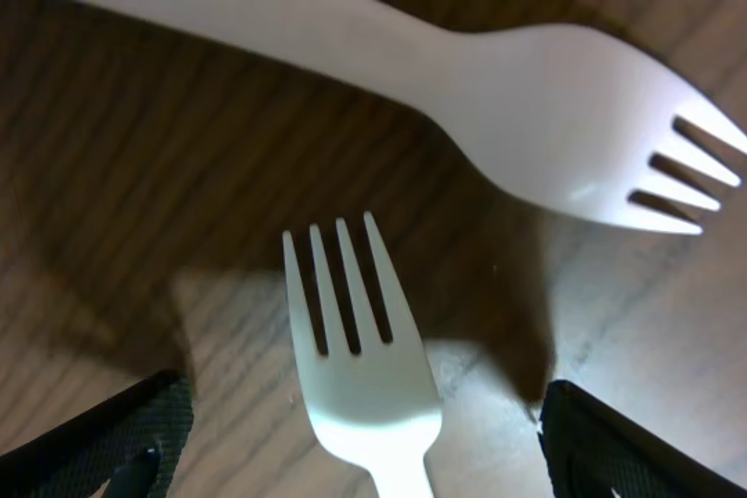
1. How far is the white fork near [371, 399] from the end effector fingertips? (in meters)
approx. 0.006m
